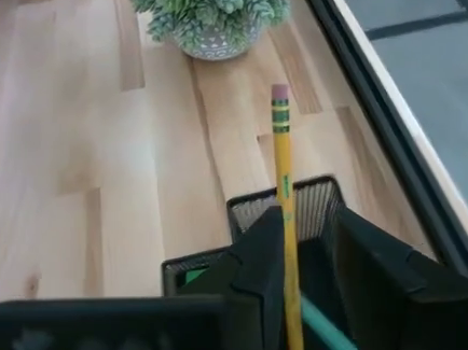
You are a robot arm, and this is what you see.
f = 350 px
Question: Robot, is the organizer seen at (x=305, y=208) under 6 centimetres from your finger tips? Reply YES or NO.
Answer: NO

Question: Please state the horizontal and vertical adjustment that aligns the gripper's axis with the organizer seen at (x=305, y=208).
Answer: right by 0.1 centimetres, down by 3.3 centimetres

